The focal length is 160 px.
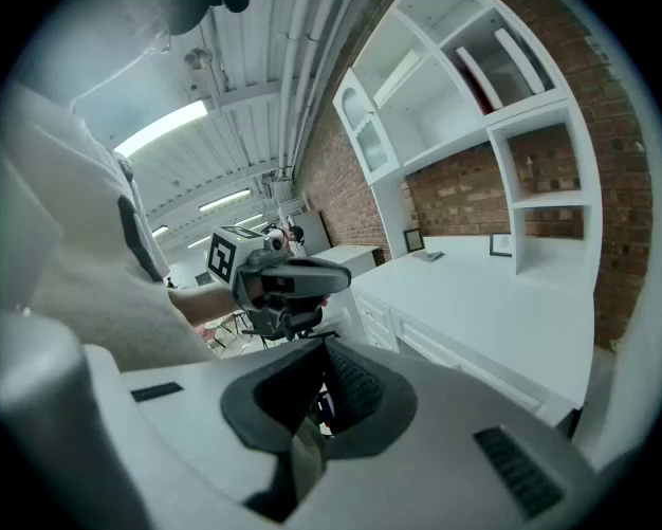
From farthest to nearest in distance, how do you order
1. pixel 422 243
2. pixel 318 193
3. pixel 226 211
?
pixel 226 211 → pixel 318 193 → pixel 422 243

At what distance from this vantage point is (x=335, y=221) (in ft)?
8.380

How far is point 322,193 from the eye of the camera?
258.2 centimetres

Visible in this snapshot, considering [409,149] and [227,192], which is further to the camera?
[227,192]

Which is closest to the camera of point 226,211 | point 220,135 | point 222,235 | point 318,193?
point 222,235

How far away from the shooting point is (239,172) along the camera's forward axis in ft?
9.431

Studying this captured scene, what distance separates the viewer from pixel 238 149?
2184mm

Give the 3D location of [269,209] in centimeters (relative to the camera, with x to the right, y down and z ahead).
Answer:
(-189.4, -168.7, 456.2)

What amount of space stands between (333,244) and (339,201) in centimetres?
111.3

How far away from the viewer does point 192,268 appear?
389.2cm

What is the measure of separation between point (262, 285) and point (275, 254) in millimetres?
53

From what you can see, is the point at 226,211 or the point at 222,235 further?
the point at 226,211

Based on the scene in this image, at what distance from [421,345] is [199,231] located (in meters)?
5.657

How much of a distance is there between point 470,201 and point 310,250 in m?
2.602

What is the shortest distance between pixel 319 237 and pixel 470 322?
112.59 inches

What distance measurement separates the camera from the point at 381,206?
966mm

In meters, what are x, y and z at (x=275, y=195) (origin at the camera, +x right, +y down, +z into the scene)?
(-1.553, -1.958, 4.125)

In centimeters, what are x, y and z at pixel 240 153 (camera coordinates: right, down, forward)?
(-164.3, -202.7, 232.3)

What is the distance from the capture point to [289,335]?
1140 mm

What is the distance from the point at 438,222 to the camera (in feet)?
3.034

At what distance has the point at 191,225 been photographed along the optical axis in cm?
383.0

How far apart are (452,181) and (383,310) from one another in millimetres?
806

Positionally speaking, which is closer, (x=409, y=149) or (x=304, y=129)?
(x=409, y=149)
